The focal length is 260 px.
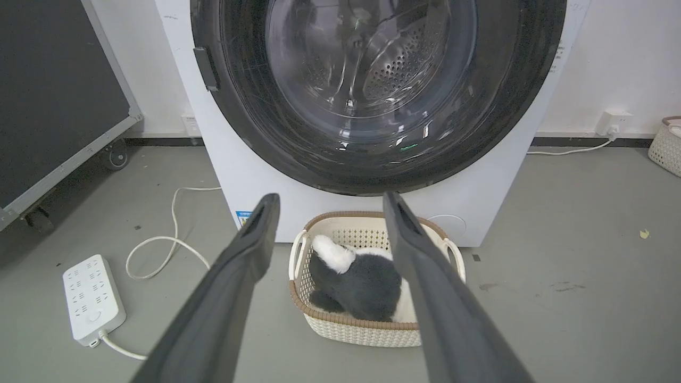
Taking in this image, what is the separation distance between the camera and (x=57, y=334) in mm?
539

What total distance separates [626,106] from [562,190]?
0.48 metres

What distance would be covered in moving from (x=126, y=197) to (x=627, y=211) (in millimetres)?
1653

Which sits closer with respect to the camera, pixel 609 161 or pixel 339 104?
pixel 339 104

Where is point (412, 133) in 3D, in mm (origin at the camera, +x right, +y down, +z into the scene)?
(126, -88, 450)

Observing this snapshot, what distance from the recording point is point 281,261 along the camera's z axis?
66.0 cm

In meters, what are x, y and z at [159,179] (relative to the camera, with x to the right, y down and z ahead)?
(-0.686, -0.020, 0.983)

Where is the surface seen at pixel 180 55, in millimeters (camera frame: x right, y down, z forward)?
(-247, -202, 397)

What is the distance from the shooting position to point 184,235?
0.75 m

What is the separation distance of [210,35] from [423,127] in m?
0.35

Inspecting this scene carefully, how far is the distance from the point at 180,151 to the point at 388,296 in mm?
1100

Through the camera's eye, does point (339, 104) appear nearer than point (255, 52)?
No

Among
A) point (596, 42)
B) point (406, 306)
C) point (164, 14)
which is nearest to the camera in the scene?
point (164, 14)

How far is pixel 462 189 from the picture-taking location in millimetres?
526

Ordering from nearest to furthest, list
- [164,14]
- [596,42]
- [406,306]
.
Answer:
[164,14], [406,306], [596,42]

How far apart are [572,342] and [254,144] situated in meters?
0.72

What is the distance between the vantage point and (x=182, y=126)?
111.9cm

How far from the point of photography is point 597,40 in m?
0.80

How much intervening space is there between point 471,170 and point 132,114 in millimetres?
1260

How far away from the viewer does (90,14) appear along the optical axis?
0.83 metres

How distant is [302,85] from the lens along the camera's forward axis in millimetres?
446

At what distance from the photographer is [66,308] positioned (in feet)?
1.93

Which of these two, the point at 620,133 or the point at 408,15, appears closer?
the point at 408,15
